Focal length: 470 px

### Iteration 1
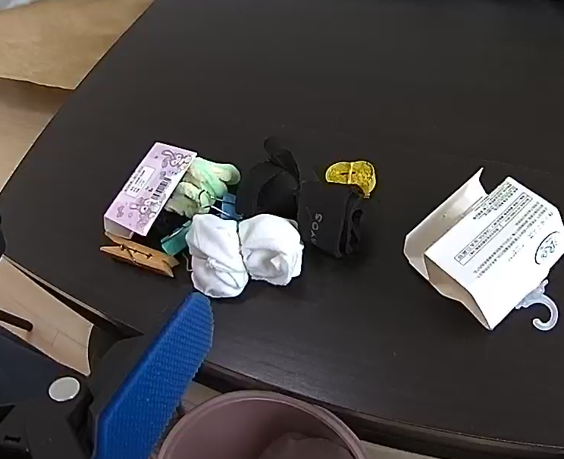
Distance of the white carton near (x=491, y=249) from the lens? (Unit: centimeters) 20.6

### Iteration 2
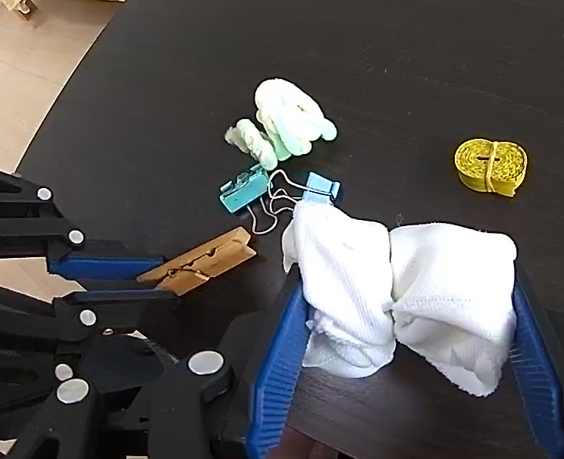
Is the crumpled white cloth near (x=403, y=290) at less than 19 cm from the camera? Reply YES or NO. YES

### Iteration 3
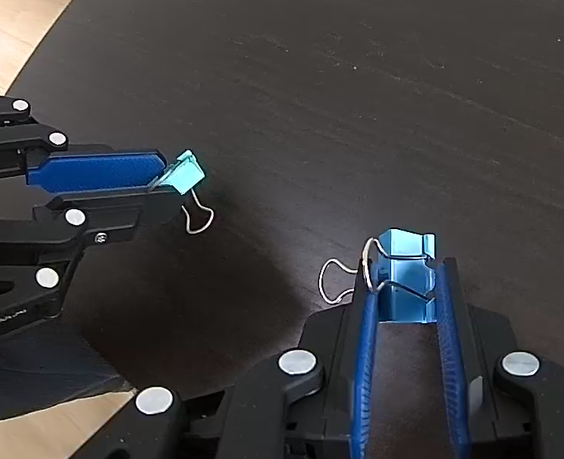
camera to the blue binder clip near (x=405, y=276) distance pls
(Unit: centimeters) 12.0
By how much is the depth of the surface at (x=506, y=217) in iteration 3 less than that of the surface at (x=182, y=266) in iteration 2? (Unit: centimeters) 5.5
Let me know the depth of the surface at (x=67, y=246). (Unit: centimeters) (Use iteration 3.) 14.3
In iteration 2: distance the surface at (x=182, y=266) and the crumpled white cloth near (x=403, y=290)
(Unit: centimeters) 13.3
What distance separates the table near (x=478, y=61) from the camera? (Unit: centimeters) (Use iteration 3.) 18.3
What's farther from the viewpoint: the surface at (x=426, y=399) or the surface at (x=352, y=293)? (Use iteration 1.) surface at (x=352, y=293)
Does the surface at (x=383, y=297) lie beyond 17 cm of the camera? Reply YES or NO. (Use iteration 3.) NO
